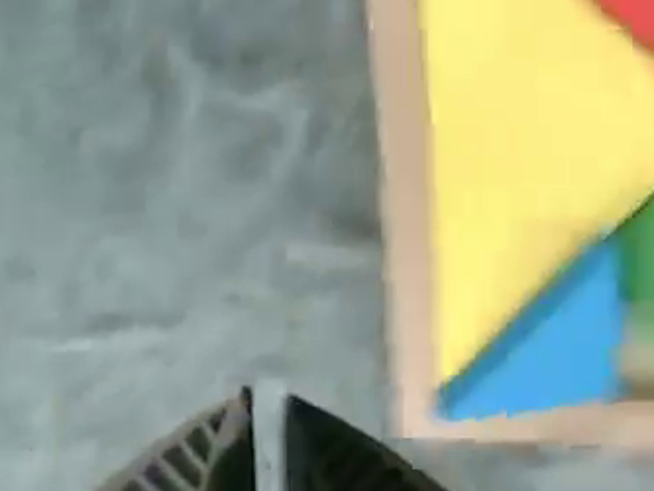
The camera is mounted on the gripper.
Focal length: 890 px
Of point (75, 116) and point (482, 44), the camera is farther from point (75, 116).
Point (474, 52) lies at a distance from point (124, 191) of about 3 inches.
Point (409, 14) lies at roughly 6 inches from the camera.
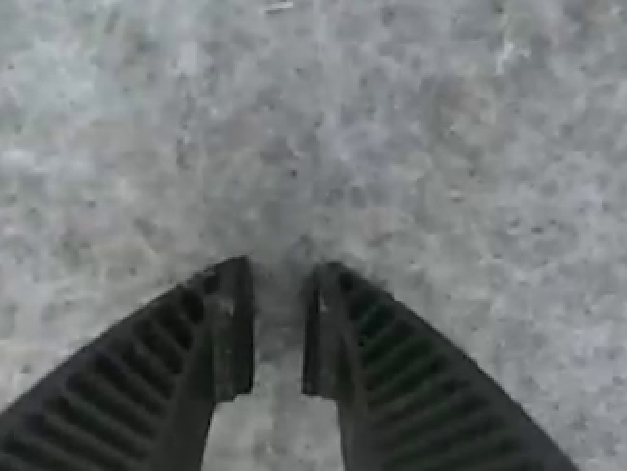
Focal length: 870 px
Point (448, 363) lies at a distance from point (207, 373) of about 1 inch.
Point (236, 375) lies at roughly 5 inches from the camera.
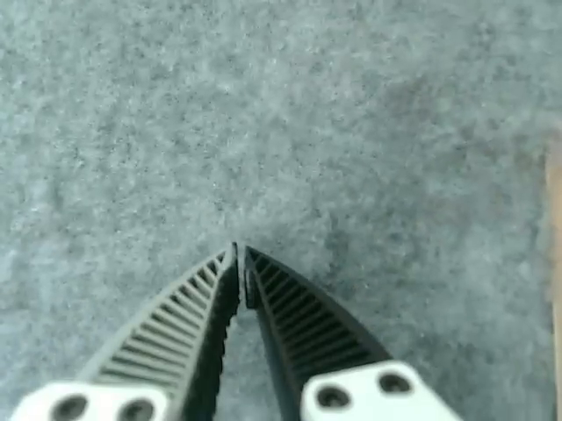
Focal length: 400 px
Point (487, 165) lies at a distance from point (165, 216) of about 5 inches.
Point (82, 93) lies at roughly 6 inches from the camera.
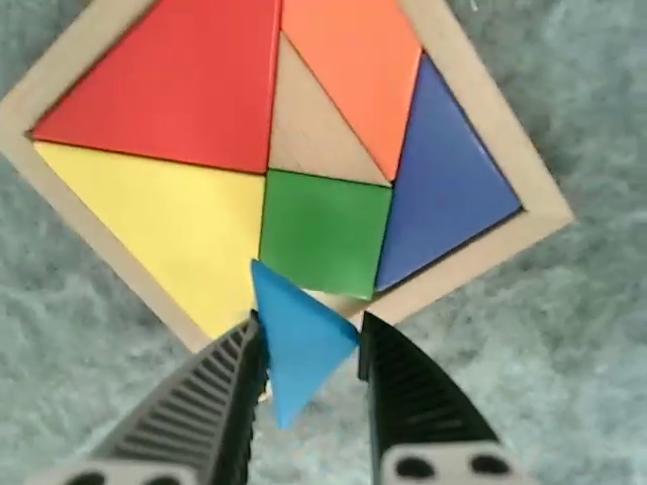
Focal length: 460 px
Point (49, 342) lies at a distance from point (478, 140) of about 6 inches.
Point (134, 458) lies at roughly 3 inches from the camera.
